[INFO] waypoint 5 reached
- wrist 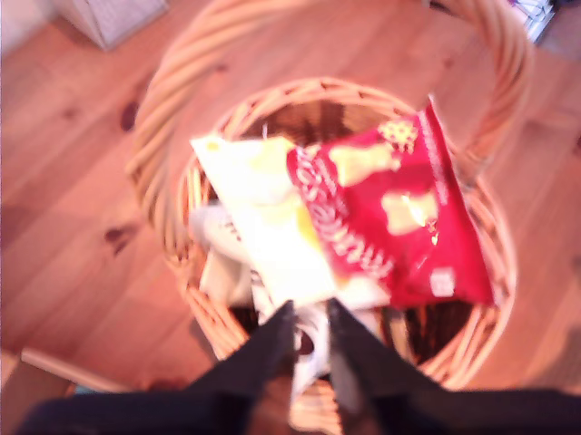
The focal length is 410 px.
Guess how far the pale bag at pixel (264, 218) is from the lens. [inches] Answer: 8.0 in.
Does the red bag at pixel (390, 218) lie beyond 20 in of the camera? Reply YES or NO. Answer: NO.
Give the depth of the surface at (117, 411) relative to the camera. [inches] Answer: 2.2 in.
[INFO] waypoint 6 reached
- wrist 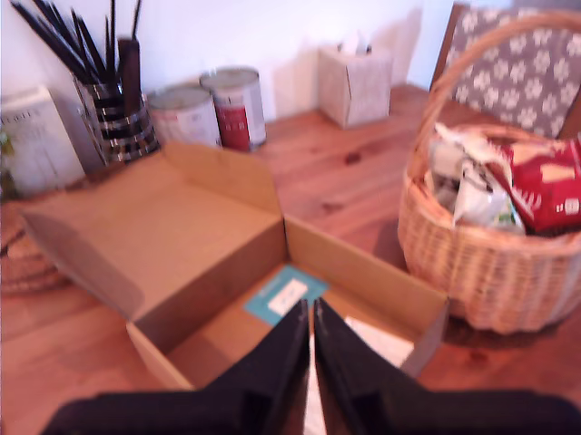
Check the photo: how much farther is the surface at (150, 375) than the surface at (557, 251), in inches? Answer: 2.6 in.
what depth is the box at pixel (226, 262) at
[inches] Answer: 16.5 in.
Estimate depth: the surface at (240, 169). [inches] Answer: 19.0 in.
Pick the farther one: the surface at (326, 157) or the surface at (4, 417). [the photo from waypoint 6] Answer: The surface at (326, 157).
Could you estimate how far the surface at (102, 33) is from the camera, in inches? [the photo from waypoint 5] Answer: 19.1 in.
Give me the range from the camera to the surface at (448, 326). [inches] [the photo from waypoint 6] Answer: 16.1 in.
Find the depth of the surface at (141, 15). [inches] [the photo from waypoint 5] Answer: 20.0 in.
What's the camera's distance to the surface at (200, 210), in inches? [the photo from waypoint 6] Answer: 19.5 in.
